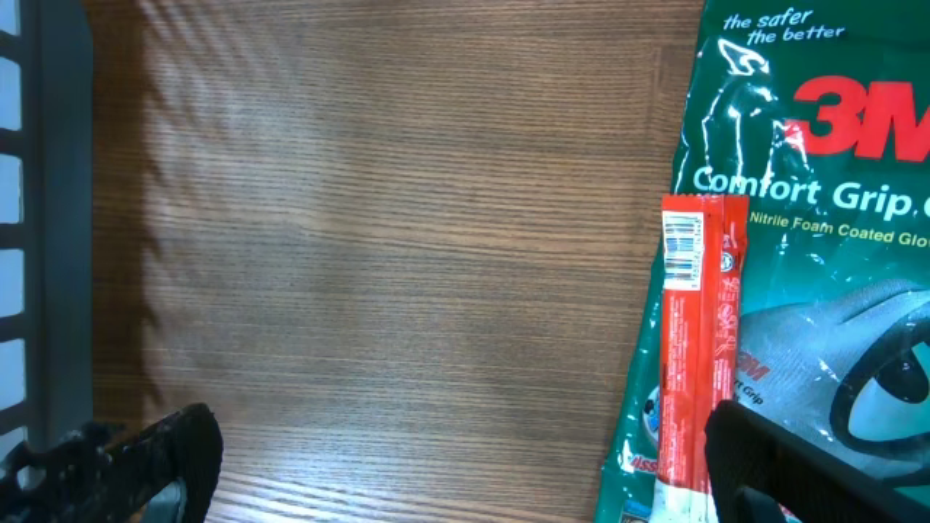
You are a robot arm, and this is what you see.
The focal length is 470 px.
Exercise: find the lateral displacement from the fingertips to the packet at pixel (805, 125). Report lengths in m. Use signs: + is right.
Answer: 0.132
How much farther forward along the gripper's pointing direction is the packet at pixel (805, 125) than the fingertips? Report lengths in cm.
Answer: 11.5
